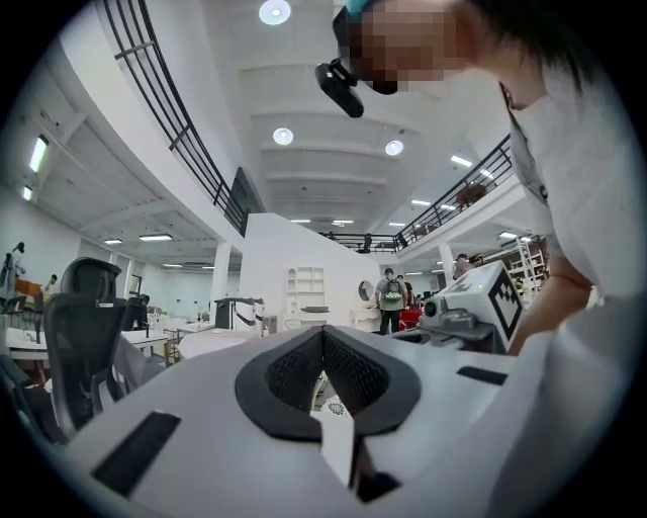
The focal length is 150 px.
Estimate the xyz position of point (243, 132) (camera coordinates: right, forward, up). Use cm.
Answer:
(-205.4, 306.3, 321.0)

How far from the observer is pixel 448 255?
3.442m

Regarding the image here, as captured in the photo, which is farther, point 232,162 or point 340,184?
point 340,184

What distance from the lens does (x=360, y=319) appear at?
12.056 ft

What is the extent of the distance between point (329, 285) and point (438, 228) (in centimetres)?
336.4

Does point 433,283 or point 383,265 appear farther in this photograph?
point 433,283

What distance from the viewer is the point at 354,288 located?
394.2cm

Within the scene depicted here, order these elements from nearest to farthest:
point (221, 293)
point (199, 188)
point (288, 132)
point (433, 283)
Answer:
1. point (199, 188)
2. point (221, 293)
3. point (288, 132)
4. point (433, 283)

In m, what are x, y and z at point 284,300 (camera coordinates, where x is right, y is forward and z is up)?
(-0.894, 3.485, -1.080)

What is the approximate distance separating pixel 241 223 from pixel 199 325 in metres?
2.888

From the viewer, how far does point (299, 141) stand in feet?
12.560

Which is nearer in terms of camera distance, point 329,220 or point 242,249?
point 242,249

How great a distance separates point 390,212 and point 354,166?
245.3cm

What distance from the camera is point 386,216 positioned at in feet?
19.832

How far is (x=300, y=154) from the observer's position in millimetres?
4229

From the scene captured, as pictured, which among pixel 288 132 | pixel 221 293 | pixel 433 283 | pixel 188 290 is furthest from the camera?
pixel 433 283

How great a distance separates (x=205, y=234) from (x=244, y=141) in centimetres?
263.9

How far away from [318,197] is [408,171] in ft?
11.305

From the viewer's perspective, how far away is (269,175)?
16.076 ft

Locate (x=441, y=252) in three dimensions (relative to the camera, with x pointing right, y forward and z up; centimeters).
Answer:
(328.5, 360.5, 8.5)

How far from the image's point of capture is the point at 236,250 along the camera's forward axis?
3596 millimetres

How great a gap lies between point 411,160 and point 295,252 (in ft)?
15.258

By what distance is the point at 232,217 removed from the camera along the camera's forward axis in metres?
3.638
